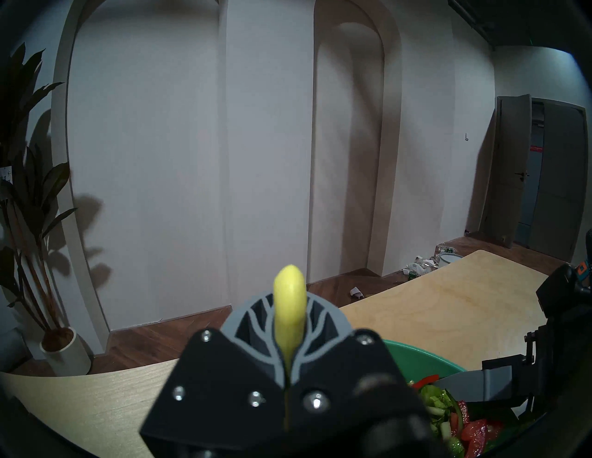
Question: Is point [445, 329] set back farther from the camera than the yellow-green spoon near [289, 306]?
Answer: Yes

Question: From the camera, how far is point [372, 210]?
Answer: Approximately 1.972 m

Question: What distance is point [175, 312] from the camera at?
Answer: Approximately 1.386 m

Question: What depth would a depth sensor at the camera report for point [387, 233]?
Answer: Approximately 1.854 m

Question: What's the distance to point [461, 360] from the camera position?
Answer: Approximately 0.257 m

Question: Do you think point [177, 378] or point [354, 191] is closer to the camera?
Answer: Point [177, 378]

